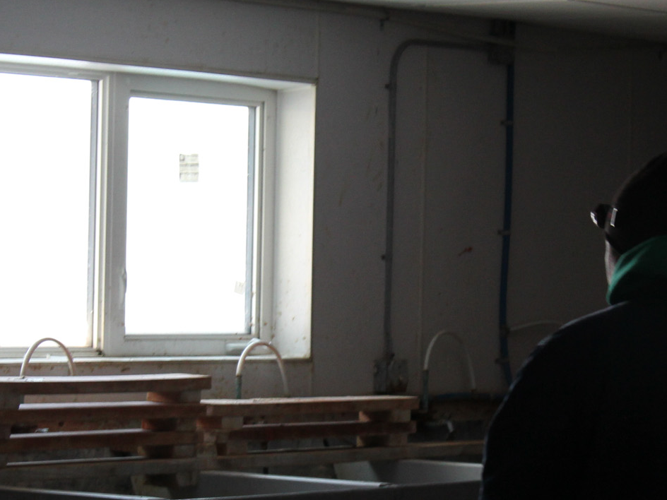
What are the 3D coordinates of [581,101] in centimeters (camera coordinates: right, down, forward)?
(115, -69, 812)

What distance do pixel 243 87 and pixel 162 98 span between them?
39cm

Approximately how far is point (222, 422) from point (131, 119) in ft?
4.44

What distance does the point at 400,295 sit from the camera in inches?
295

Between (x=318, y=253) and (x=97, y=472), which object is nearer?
(x=97, y=472)

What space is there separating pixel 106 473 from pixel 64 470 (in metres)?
0.15

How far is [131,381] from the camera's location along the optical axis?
231 inches

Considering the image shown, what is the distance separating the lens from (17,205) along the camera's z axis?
655cm

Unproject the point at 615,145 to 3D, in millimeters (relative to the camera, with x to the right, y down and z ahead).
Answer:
(1323, -493, 8263)

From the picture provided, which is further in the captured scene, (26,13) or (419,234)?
(419,234)

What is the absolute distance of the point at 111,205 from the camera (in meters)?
6.77

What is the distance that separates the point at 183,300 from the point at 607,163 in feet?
7.51

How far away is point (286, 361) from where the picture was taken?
7140mm

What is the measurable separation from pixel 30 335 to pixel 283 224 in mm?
1196

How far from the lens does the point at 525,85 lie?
25.9 feet

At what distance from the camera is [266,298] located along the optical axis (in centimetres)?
727

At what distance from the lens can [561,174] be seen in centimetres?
807

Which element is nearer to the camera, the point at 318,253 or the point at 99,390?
the point at 99,390

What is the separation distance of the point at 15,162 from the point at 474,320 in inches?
88.7

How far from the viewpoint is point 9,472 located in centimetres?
561

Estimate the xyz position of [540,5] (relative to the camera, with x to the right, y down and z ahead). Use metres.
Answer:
(0.83, -0.98, 7.05)
